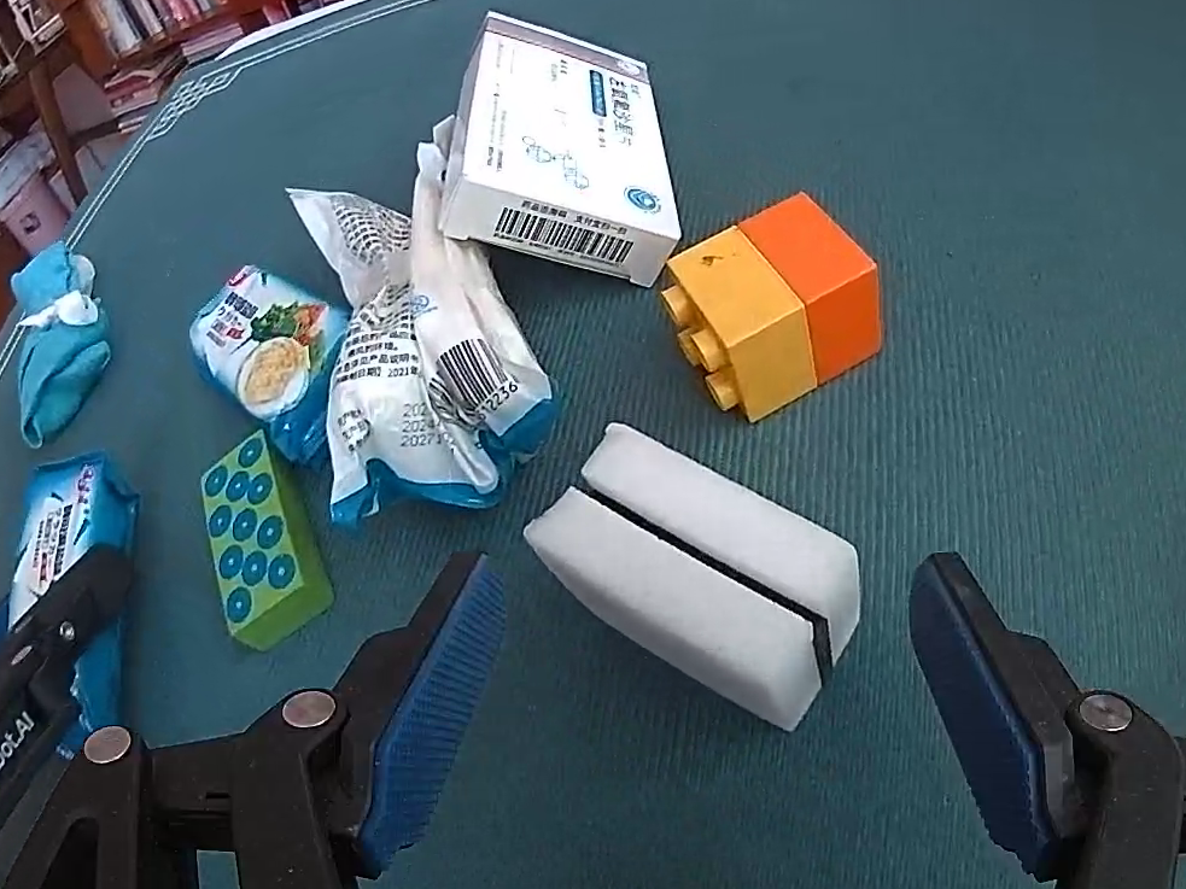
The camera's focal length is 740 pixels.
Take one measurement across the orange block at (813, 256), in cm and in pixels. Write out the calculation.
Real span ≈ 4.3 cm
Edge pixels: (785, 200), (864, 360)
Span in the image = √((864 − 785)² + (360 − 200)²) = 178 px
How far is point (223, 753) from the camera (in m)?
0.07
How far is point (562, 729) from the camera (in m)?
0.14
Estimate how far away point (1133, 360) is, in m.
0.17
